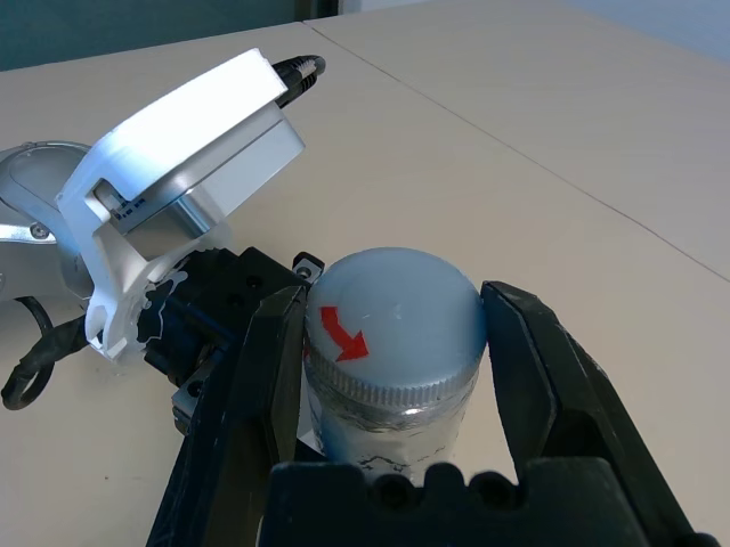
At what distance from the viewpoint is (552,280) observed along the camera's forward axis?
1.252 ft

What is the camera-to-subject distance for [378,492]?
63 mm

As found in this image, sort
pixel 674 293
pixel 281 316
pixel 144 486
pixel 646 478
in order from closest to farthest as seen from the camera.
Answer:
pixel 646 478
pixel 281 316
pixel 144 486
pixel 674 293

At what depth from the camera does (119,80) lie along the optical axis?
0.544m

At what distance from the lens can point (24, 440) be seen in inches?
9.99

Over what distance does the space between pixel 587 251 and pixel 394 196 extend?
18.7cm

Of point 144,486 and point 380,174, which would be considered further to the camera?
point 380,174

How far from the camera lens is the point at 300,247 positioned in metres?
0.382

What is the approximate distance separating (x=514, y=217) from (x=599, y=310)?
12.1 centimetres

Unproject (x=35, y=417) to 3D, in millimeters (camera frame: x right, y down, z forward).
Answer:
(-190, 85, 263)

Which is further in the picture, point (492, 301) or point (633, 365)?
point (633, 365)

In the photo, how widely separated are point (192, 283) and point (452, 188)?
1.112 ft

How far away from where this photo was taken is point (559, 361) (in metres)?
0.091

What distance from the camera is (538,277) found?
383 millimetres

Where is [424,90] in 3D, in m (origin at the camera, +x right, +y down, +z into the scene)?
(0.091, -0.251, 0.616)

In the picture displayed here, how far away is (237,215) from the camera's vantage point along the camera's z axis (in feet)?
1.324

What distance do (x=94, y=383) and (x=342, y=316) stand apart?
0.234 m

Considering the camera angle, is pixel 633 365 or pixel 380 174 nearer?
pixel 633 365

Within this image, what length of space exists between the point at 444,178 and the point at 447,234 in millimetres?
89

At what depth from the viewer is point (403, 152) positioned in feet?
1.647

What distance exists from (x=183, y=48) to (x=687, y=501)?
0.728 metres

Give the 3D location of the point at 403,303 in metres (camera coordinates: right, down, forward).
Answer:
(0.012, 0.008, 0.125)

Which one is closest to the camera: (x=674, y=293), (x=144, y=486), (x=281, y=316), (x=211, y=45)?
(x=281, y=316)
